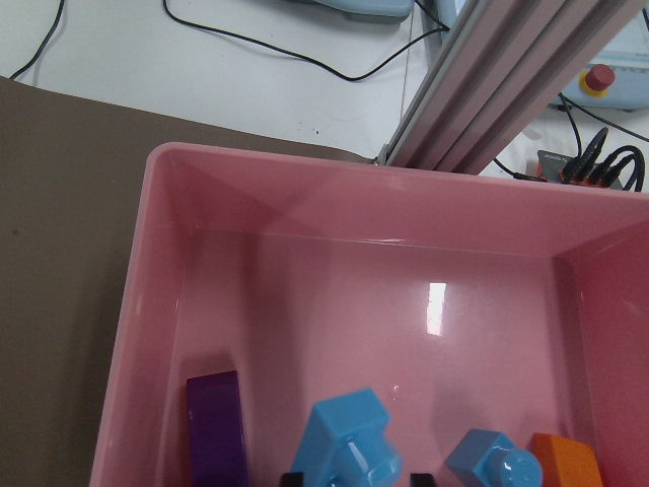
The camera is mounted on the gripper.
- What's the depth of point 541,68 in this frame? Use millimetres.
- Roughly 235 mm.
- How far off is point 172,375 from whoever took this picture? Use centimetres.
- 30.8 cm, roughly.
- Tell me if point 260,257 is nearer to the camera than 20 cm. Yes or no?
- No
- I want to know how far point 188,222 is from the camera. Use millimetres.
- 327 mm or so.
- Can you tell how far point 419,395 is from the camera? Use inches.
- Depth: 12.9 in.
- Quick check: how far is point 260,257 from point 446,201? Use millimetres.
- roughly 137 mm
